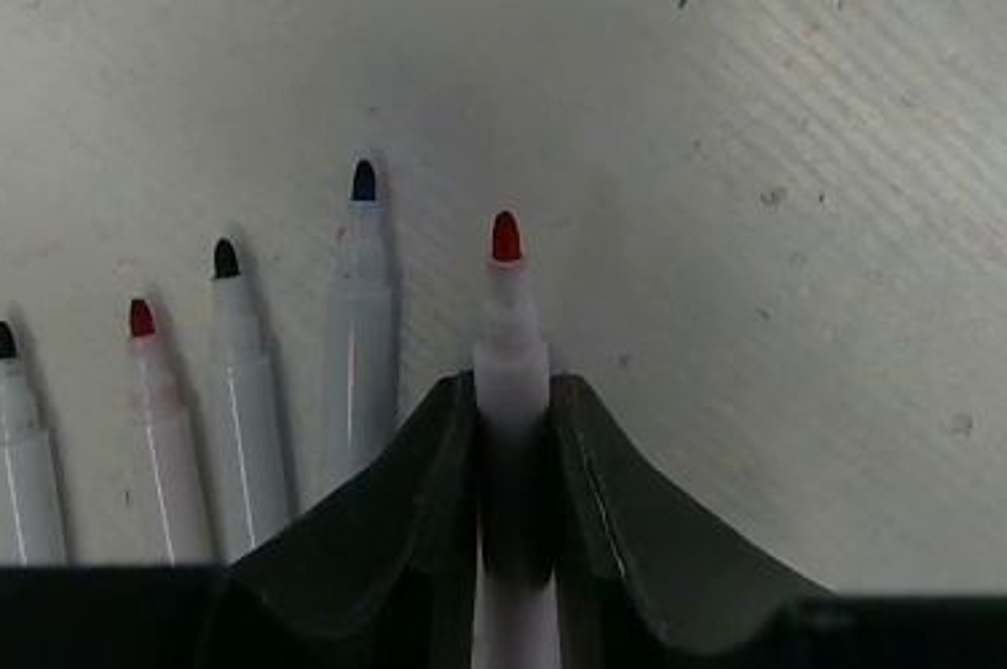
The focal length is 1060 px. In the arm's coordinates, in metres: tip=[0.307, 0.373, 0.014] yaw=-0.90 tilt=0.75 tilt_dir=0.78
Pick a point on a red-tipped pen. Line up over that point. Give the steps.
Red-tipped pen: pixel (504, 309)
Spot straight below the gripper: (509, 357)
Error right in the picture ≈ 0.000 m
Error up in the picture ≈ 0.008 m
Picture right, in the arm's axes = (cos(yaw), sin(yaw)) = (cos(-0.90), sin(-0.90)) = (0.622, -0.783)
Picture up, in the arm's axes = (-sin(yaw), cos(yaw)) = (0.783, 0.622)
Move = error right × picture right + error up × picture up = 0.000 × (0.622, -0.783) + 0.008 × (0.783, 0.622) = (0.006, 0.005) m
Target = tip + move = (0.307, 0.373) + (0.006, 0.005) = (0.313, 0.378) m
Length of the move = √(0.006² + 0.005²) = 0.008 m
Lined up before the move (within 0.02 m)? 0.008 < 0.02, so yes
